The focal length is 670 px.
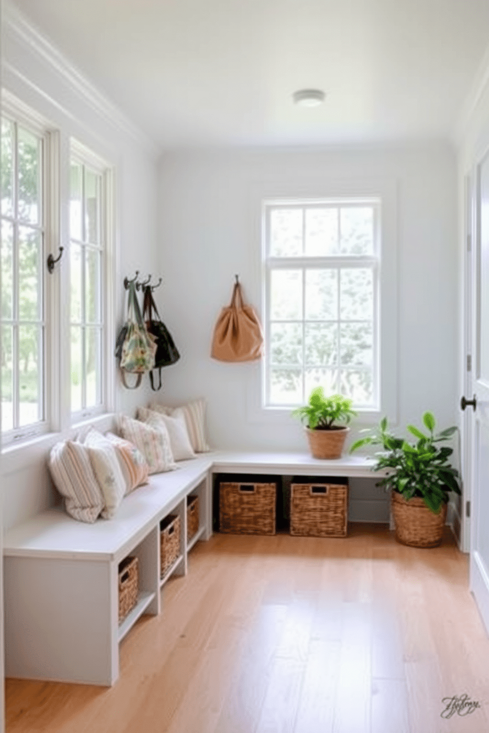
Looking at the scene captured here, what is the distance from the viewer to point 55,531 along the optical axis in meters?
2.57

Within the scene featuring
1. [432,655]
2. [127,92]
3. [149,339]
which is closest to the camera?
[432,655]

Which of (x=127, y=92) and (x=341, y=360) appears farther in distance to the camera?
(x=341, y=360)

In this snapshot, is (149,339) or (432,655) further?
(149,339)

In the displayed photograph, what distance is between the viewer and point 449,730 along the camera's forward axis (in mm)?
2051

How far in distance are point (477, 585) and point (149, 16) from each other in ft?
8.86

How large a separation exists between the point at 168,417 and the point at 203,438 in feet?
1.22

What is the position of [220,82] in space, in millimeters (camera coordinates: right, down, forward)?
(-113, -1343, 3141)

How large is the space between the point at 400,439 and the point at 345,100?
1.97 m

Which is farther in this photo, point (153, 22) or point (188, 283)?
point (188, 283)

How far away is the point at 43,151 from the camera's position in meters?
2.95

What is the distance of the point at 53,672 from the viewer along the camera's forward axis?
2371 millimetres

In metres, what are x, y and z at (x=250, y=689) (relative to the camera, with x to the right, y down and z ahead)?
(0.02, 1.11, 2.29)

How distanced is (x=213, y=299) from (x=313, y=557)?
1.79m

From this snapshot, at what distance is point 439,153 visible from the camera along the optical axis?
4.17 m

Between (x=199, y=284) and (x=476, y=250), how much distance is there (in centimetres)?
202

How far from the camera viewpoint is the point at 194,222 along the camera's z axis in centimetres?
446

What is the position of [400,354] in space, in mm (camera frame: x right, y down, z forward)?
(996, -74, 4262)

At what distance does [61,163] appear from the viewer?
2977mm

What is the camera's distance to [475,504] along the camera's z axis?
2955 mm

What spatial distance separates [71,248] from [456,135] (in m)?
2.31

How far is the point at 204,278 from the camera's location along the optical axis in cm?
446

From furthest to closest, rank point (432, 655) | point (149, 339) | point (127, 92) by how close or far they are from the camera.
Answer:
1. point (149, 339)
2. point (127, 92)
3. point (432, 655)
